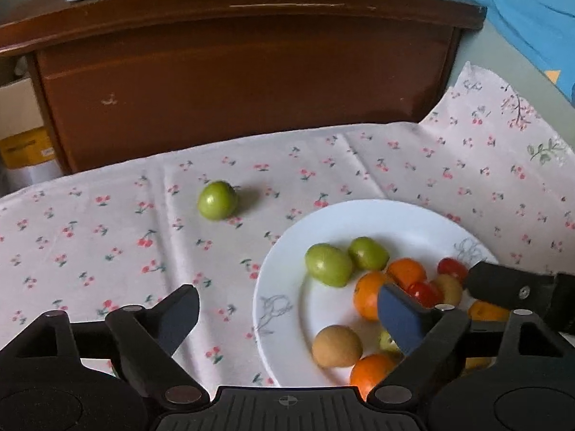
> Give your best guess for how wide the green fruit seen at (327, 262) is.
The width across the green fruit seen at (327, 262) works out to 35 millimetres.
> Give me the depth of the white plate.
The distance from the camera to the white plate is 233 millimetres.
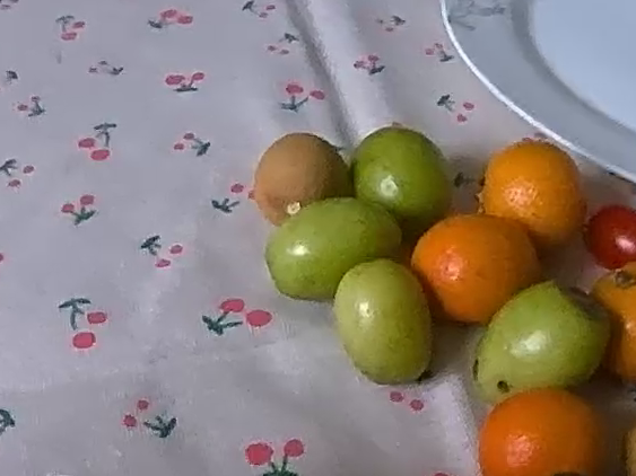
> Give me the depth of the green fruit seen at (332, 236).
The distance from the camera to the green fruit seen at (332, 236) is 217 millimetres.
